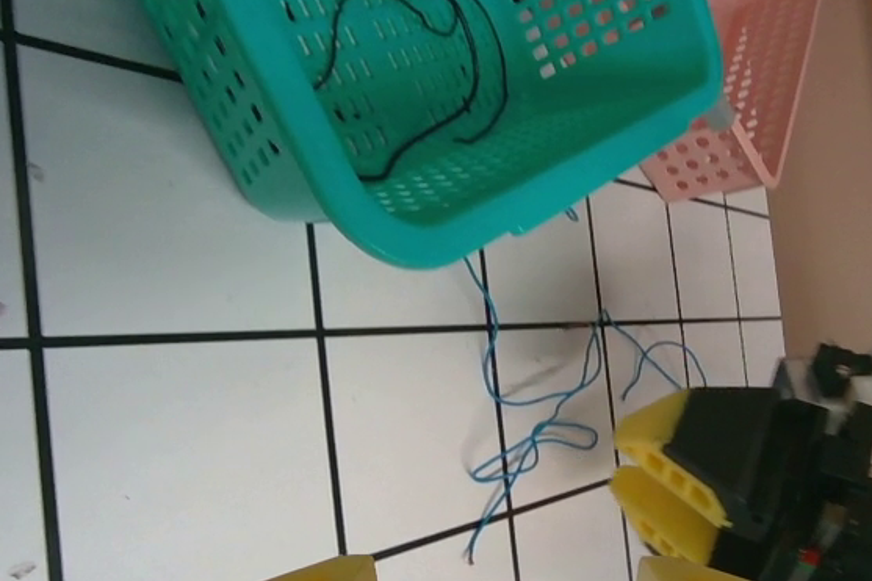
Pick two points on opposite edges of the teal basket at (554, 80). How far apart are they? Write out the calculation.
Actual size: about 20.5 cm
Opposite edges: (207, 123), (688, 123)
Size in pixels = 688 - 207 = 481 px
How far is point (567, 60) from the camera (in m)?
0.348
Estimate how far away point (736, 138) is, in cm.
38.3
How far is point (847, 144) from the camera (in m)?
0.607
